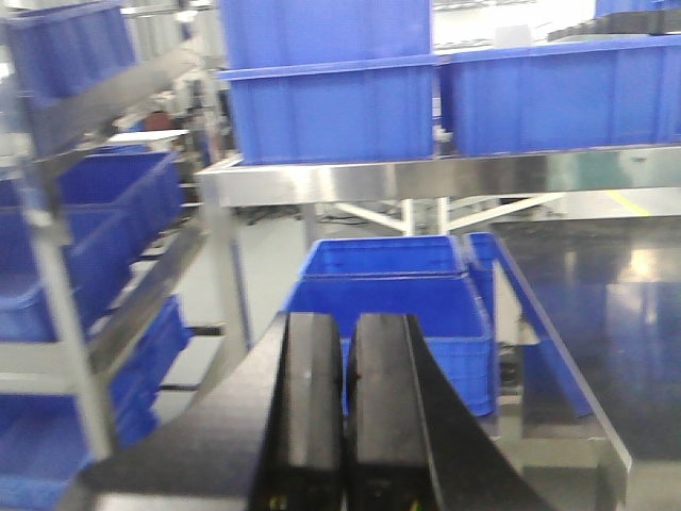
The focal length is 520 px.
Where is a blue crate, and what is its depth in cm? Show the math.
Location: (365, 111)
Edges: (233, 116), (431, 106)
Size in the image = sqrt((431 - 233)^2 + (116 - 106)^2) = 198 px
True size: about 31.9 cm
Distance = focal length * true size / size in the image = 520 * 31.9 / 198 = 83.8 cm
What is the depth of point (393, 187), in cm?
82.1
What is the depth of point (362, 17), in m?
0.80
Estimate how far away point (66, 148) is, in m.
0.95
